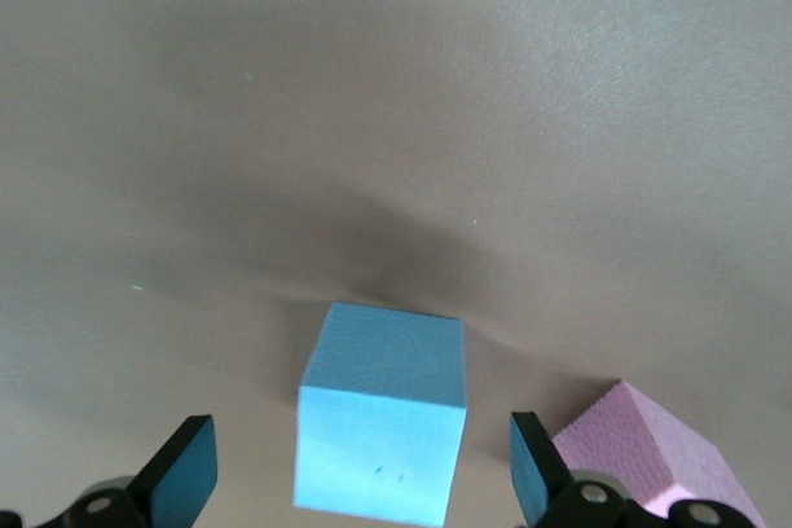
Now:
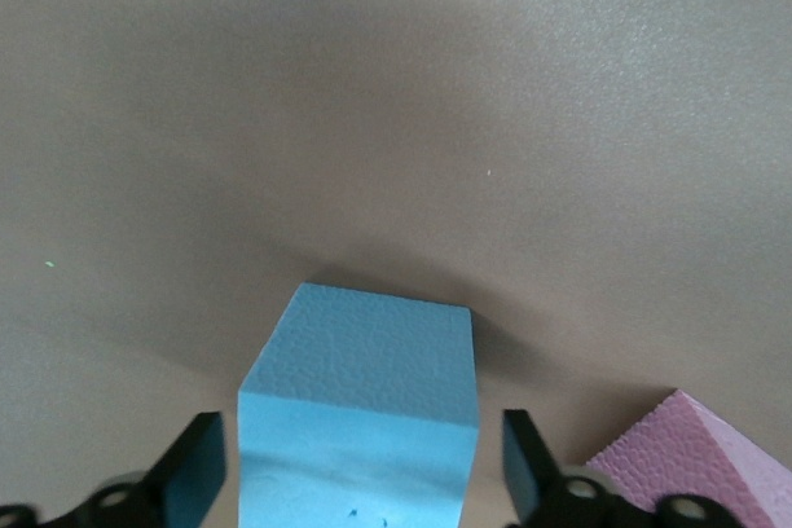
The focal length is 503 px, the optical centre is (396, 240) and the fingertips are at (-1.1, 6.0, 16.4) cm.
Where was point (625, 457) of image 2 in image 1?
[582, 432]
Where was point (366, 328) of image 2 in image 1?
[385, 337]
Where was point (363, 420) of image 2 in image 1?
[387, 405]
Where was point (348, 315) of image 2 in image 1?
[371, 327]
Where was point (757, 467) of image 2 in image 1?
[676, 437]
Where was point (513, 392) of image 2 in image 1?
[495, 384]
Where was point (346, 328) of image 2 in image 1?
[370, 337]
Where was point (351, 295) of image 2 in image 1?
[372, 312]
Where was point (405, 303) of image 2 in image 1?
[413, 317]
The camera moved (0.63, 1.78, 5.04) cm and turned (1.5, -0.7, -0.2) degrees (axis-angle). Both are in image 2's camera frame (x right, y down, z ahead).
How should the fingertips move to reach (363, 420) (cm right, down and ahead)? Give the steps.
Match in image 1: (387, 405)
Lens distortion: small
Corrected for the turn = (387, 405) rotated by (-1.5, 0.7, 0.2) degrees = (392, 420)
Parallax in x = 392 − 363 = 29 px
Pixels from centre = 392 − 396 = -4 px
Depth = (focal length × move right − pixels from centre × move ahead) ÷ parallax = (503 × 0.63 − (-4) × 5.04) ÷ 29 = (316.89 − (-20.16)) ÷ 29 = 337.05 ÷ 29 = 11.6 cm
Right of the camera = (x − centre x) × depth ÷ focal length = (363 − 396) × 11.6 ÷ 503 = -0.8 cm
Down from the camera = (y − centre y) × depth ÷ focal length = (420 − 240) × 11.6 ÷ 503 = 4.2 cm
Offset = (right, down, depth) − fingertips = (-0.8, 4.2, 11.6) − (-1.1, 6.0, 16.4) = (0.3, -1.8, -4.8) cm
Between the fingers? no
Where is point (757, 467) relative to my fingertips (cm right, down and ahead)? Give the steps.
Match in image 1: (676, 437)
Lens distortion: small
Corrected for the turn = (676, 437) rotated by (-1.5, 0.7, 0.2) degrees = (686, 455)
Parallax in x = 686 − 757 = -71 px
Pixels from centre = 686 − 396 = 290 px
Depth = (focal length × move right − pixels from centre × move ahead) ÷ parallax = (503 × 0.63 − 290 × 5.04) ÷ (-71) = (316.89 − 1461.6) ÷ (-71) = -1144.71 ÷ (-71) = 16.1 cm
Right of the camera ≈ 11.7 cm
Down from the camera ≈ 7.4 cm
Offset = (right, down, depth) − fingertips = (11.7, 7.4, 16.1) − (-1.1, 6.0, 16.4) = (12.8, 1.4, -0.3) cm
Between the fingers? no
